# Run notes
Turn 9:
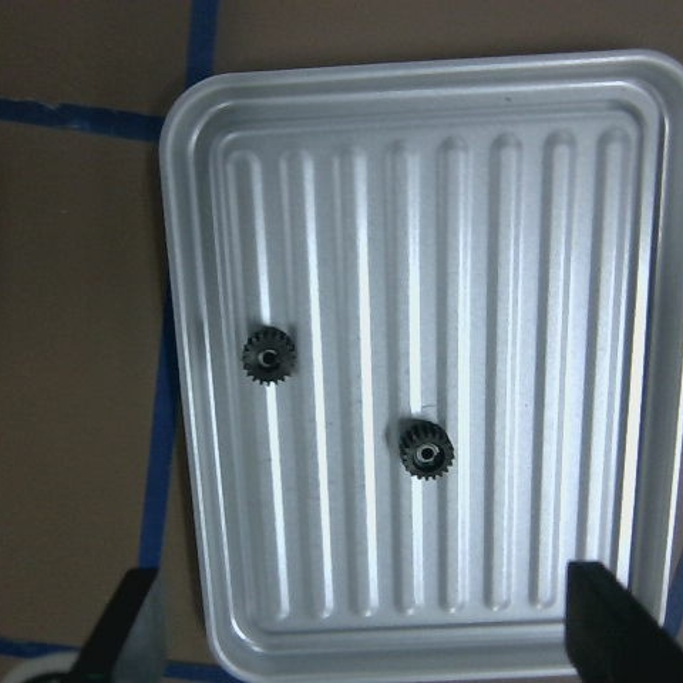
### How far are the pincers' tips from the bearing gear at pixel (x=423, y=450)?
11.9 cm

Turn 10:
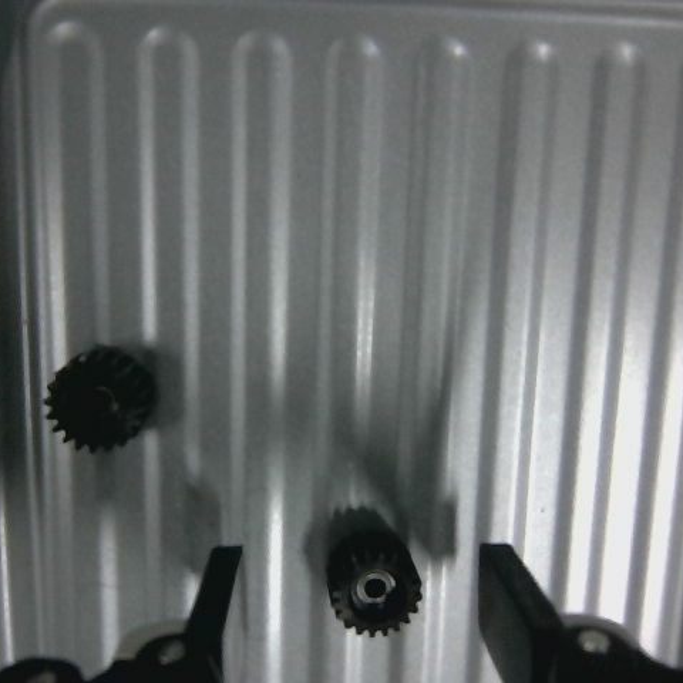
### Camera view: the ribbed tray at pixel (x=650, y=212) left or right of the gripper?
right

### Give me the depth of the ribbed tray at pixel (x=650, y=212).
15.4 cm

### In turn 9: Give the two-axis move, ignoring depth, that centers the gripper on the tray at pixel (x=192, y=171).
left 5.8 cm and up 11.2 cm

